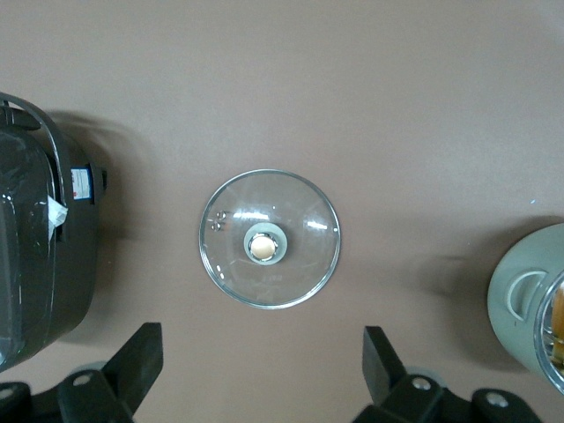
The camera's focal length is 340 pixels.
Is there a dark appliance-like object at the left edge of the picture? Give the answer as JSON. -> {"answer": "yes"}
How far back from the lens is the surface at (485,316)? No need to be exact. Write numbers in words. -> fifty-seven centimetres
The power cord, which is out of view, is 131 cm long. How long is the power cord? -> The power cord is 131 cm long.
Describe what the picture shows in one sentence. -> A clear glass lid lies on a beige surface between a shiny black object on the left and a pale green container on the right, with two black gripper fingers at the bottom.
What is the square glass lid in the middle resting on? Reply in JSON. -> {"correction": "the glass lid is round, not square", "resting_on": "a plain beige surface"}
